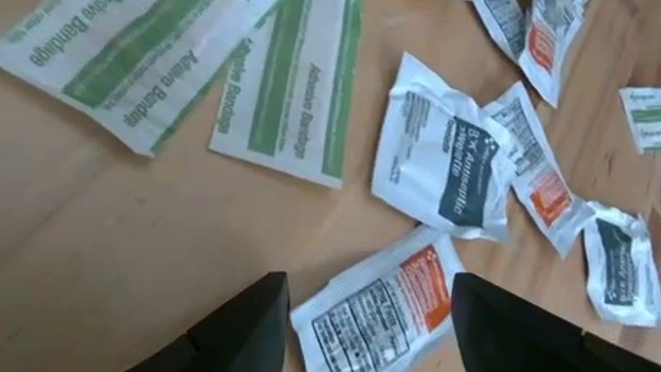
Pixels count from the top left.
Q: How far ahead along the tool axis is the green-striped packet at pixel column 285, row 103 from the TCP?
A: 3.2 cm
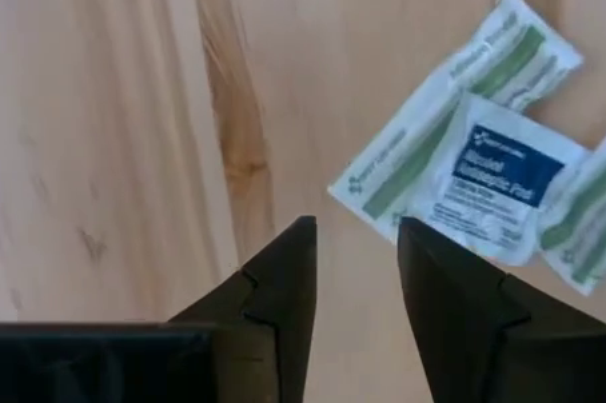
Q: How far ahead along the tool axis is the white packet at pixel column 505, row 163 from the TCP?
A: 4.2 cm
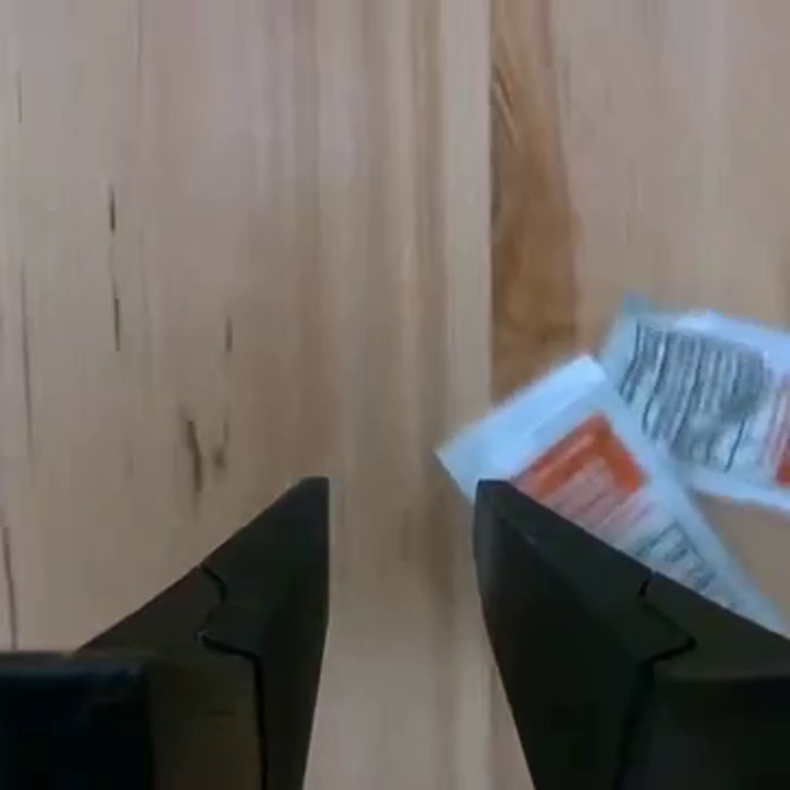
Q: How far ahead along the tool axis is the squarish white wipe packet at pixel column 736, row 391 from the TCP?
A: 2.4 cm
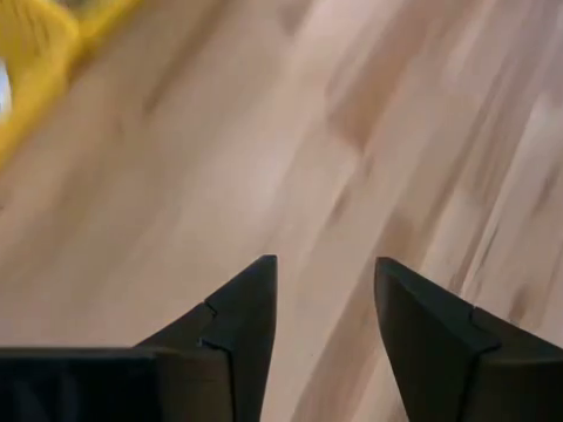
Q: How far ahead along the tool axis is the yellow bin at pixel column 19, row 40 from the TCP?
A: 12.2 cm
